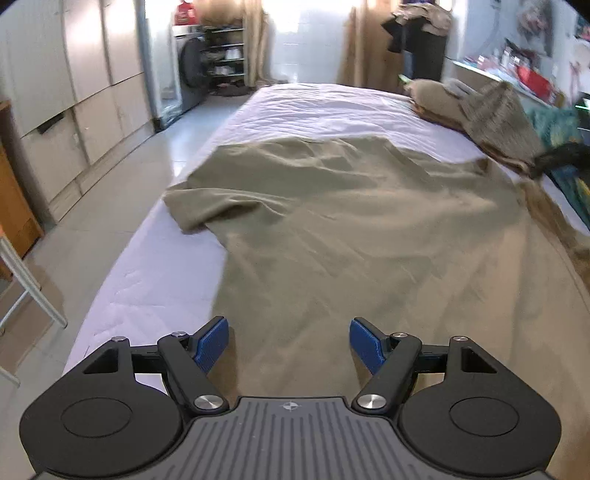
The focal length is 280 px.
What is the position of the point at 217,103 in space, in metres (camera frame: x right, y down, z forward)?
(-0.741, -1.490, 2.333)

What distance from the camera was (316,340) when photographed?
178 mm

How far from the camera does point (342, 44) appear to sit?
7.291 ft

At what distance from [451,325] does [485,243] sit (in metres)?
0.117

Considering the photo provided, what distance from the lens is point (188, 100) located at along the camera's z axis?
2100mm

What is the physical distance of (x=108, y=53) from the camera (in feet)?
3.370

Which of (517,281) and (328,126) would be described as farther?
(328,126)

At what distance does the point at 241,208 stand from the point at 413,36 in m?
2.126

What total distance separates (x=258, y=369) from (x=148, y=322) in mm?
106

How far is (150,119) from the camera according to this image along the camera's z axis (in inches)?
66.60

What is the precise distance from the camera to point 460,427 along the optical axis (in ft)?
0.150

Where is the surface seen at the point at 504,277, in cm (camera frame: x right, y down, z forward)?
(20.0, 2.0, 20.7)

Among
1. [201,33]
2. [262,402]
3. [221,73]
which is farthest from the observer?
[221,73]

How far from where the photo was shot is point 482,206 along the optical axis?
0.896ft

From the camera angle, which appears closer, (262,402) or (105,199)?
(262,402)

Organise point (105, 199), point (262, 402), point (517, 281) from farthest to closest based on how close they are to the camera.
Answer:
point (105, 199)
point (517, 281)
point (262, 402)

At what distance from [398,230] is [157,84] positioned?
2138 mm

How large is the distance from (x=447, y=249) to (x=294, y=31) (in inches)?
121.41

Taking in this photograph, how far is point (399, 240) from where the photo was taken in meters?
0.237

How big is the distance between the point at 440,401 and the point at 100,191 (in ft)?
5.659

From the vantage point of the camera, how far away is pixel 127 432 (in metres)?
0.044

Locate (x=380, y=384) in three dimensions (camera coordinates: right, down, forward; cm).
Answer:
(2.5, 3.6, 6.9)

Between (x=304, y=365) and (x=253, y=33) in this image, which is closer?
(x=304, y=365)
